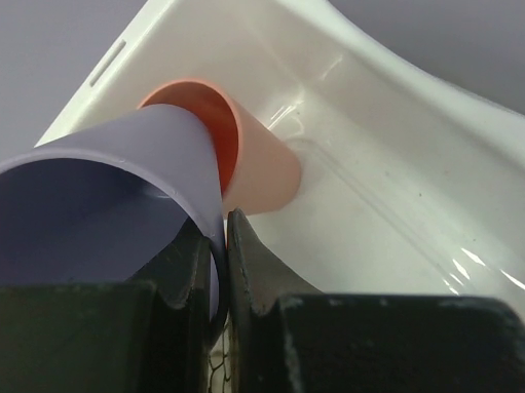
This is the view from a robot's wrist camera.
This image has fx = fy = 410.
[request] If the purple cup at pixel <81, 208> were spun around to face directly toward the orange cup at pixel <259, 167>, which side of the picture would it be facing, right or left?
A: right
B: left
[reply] A
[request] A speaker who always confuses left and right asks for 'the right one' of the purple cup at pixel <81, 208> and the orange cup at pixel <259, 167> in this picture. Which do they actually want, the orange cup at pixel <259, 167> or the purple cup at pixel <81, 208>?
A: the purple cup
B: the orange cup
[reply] A
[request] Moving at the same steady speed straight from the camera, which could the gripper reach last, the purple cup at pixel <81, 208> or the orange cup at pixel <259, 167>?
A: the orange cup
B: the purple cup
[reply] A
